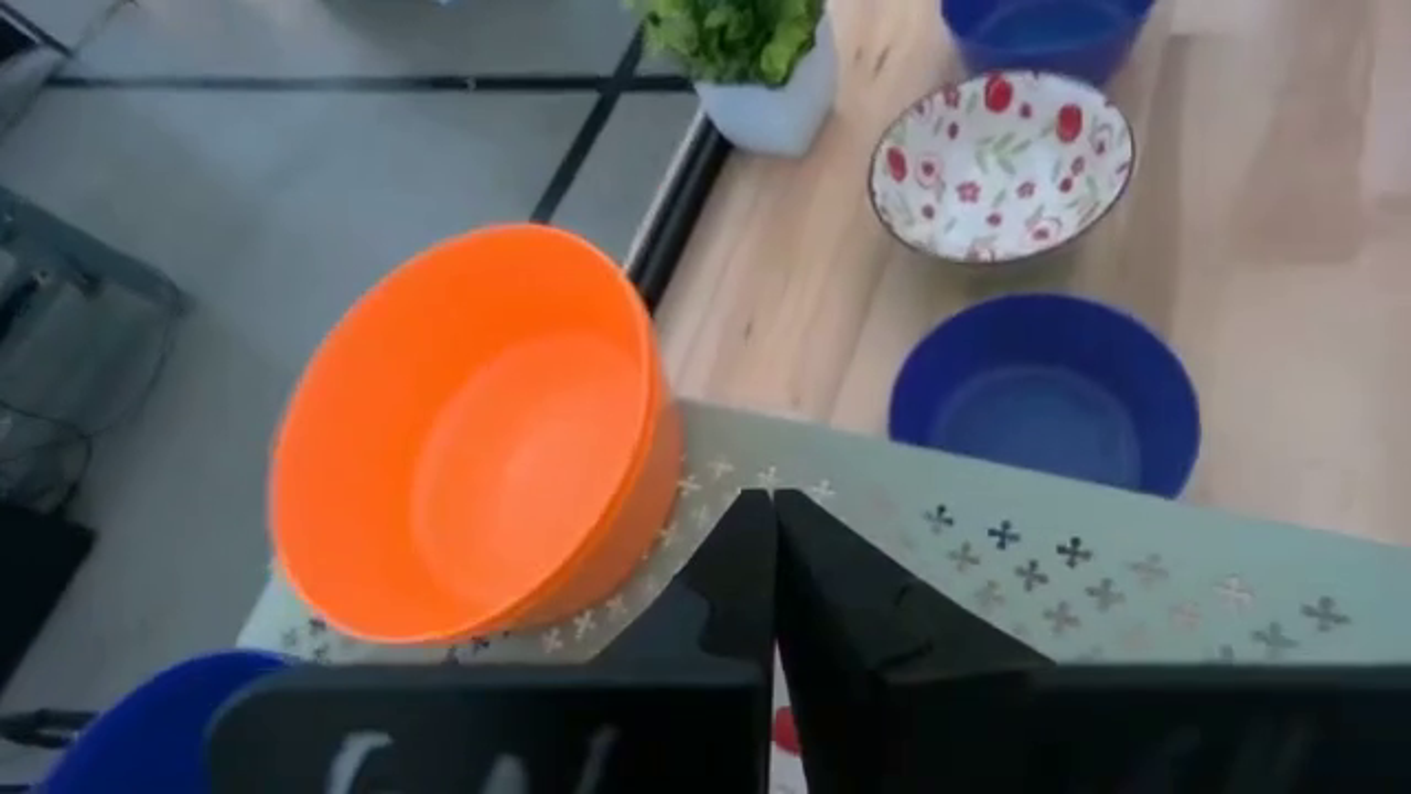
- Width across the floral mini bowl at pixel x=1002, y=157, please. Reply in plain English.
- The floral mini bowl at pixel x=1002, y=157: about 12.1 cm.
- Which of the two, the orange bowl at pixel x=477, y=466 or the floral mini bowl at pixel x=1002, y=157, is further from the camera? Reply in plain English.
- I think the floral mini bowl.
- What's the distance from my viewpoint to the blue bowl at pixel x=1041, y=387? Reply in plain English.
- I'd say 34.6 cm.
